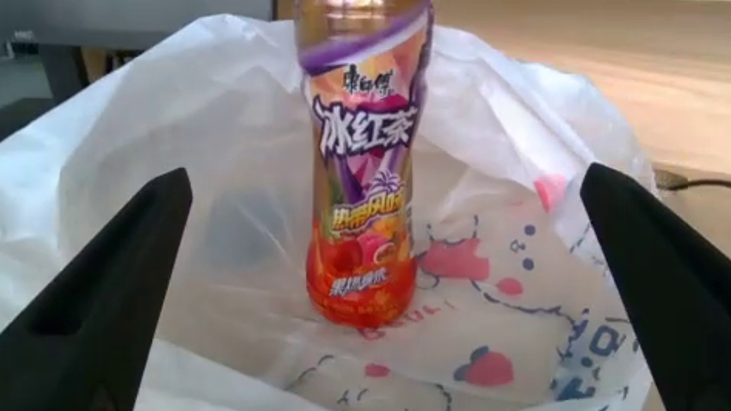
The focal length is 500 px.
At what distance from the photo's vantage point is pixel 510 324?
294 millimetres

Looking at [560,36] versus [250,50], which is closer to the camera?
[250,50]

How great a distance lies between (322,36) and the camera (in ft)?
0.712

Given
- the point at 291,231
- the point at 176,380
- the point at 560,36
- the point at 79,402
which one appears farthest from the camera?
the point at 560,36

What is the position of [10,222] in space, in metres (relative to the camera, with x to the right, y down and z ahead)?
(-0.127, 0.006, 0.176)

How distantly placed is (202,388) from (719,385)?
0.186 m

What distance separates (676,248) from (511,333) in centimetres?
20.7

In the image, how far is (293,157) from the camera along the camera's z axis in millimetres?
316

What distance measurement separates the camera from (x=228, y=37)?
24.4cm

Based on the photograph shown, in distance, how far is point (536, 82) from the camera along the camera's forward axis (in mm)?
304

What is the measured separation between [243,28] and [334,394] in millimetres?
186

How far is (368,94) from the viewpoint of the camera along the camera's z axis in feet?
0.720

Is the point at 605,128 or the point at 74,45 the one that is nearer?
the point at 605,128

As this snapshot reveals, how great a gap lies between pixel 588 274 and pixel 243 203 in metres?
0.209

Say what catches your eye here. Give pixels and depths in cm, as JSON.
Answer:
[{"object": "bottle", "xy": [363, 126], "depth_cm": 22.6}]

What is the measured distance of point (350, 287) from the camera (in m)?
0.274

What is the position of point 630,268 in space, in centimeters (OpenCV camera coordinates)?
(5.3, 1.3, 10.3)

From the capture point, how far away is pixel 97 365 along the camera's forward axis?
78 millimetres
